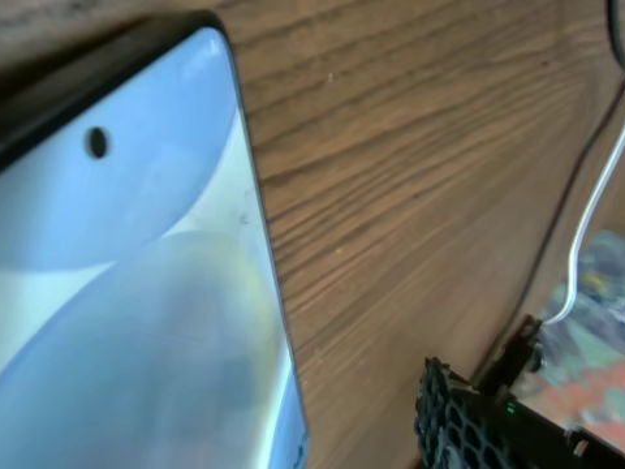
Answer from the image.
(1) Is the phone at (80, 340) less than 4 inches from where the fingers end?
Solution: yep
